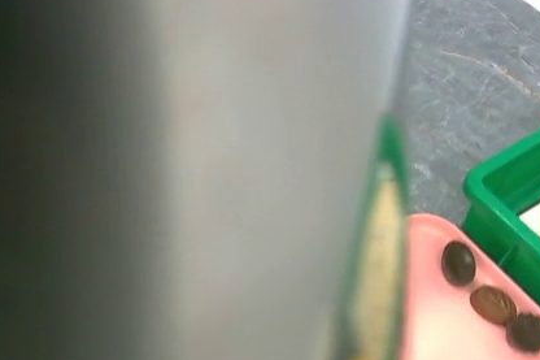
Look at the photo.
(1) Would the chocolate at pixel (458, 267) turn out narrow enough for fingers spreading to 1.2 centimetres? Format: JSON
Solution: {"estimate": false}
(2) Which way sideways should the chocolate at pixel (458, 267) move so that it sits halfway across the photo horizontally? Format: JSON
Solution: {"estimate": "left"}
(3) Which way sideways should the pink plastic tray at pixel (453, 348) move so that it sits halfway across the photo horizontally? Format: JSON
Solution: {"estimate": "left"}
